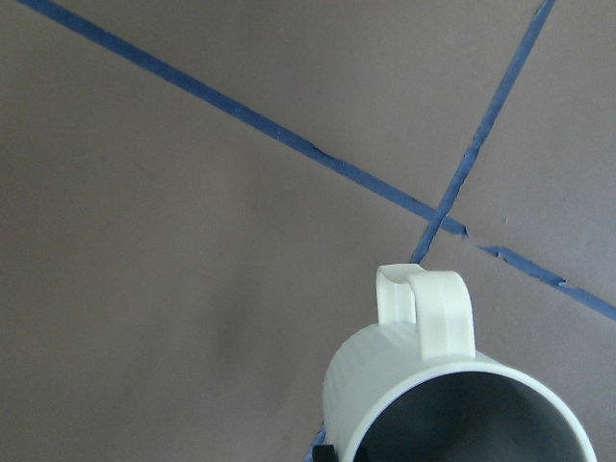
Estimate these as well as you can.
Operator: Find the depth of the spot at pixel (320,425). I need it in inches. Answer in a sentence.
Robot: Measured from the camera, the spot at pixel (320,425) is 13.9 in away.
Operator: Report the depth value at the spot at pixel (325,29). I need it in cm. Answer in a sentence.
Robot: From the viewpoint of this photo, the spot at pixel (325,29) is 30.7 cm away.
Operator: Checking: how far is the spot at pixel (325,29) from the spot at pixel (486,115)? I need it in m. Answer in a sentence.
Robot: The distance of the spot at pixel (325,29) from the spot at pixel (486,115) is about 0.133 m.
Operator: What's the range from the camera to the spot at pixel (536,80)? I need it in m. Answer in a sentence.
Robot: Seen from the camera, the spot at pixel (536,80) lies at a depth of 0.333 m.
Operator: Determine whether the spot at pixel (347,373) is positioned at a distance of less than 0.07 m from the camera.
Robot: No.
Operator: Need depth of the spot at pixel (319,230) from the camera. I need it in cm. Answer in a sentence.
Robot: Measured from the camera, the spot at pixel (319,230) is 32.8 cm away.
